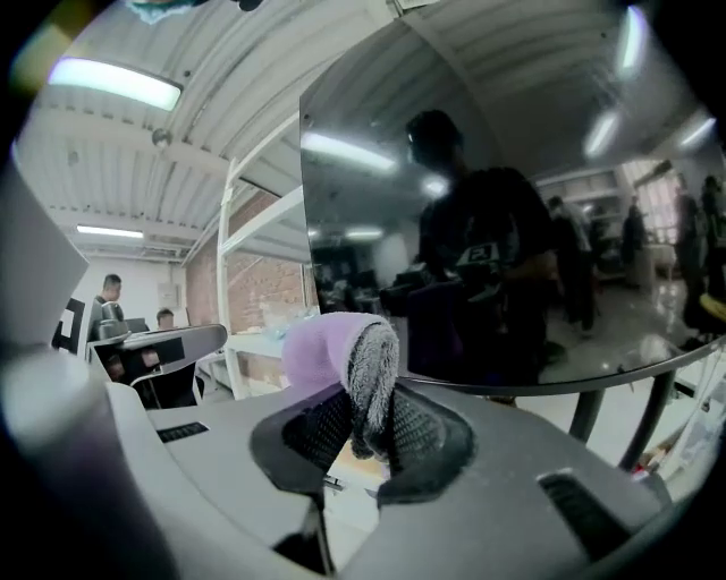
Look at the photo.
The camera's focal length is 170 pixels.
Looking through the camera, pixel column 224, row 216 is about 68.3 cm away.
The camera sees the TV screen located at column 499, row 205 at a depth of 13.8 cm.
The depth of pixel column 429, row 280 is 19.4 cm.
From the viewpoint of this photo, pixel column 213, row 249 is 218.6 cm away.
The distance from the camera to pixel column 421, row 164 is 17.3 cm.
